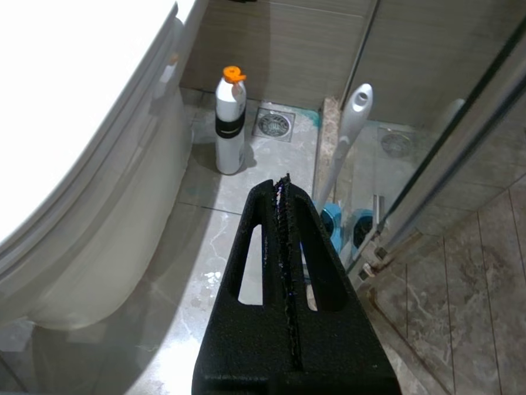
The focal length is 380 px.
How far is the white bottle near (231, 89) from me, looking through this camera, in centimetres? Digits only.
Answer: 69.7
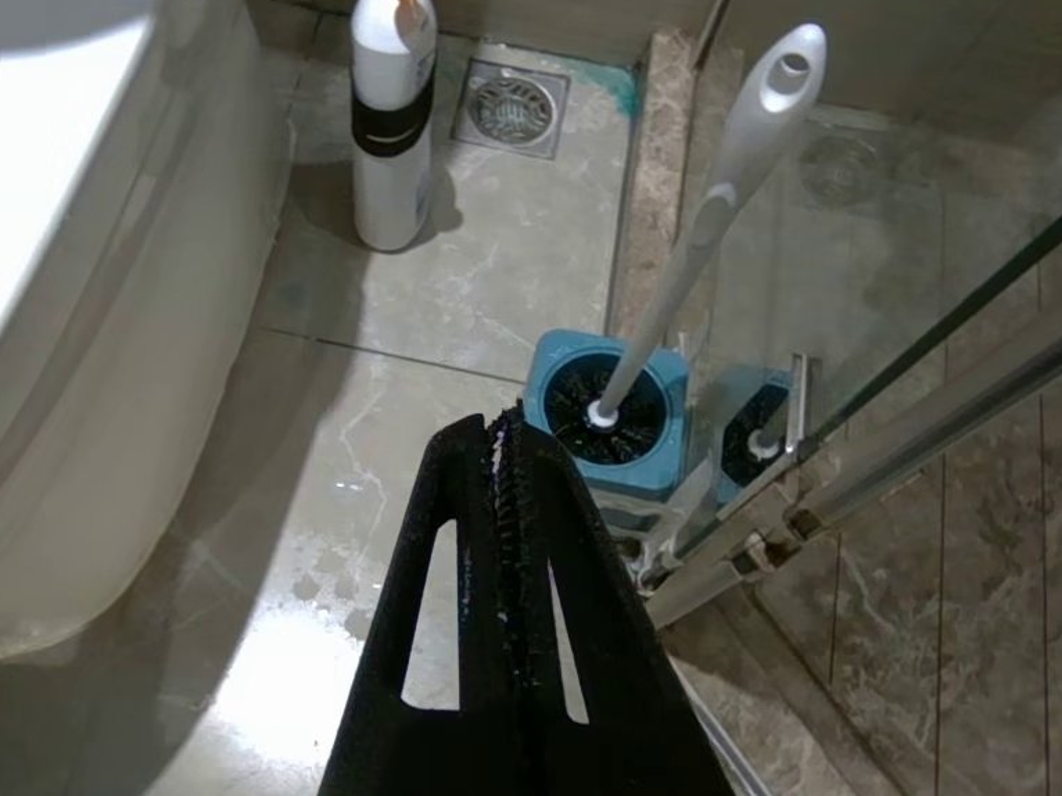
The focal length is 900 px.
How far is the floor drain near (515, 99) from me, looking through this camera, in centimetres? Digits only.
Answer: 86.6
